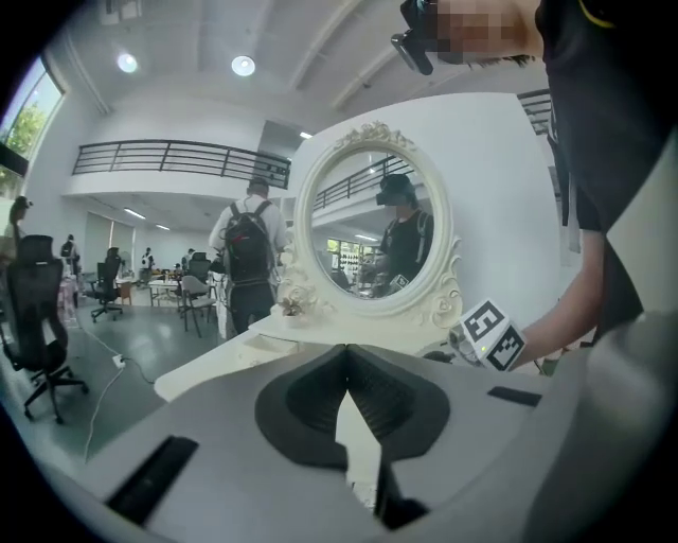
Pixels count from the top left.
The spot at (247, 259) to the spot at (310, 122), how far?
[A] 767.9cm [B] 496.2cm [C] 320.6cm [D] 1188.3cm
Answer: B
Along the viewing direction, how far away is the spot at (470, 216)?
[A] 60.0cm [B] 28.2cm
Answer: A
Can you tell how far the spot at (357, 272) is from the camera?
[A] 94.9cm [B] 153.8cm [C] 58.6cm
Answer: C
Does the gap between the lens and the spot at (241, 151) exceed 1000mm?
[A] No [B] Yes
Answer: B
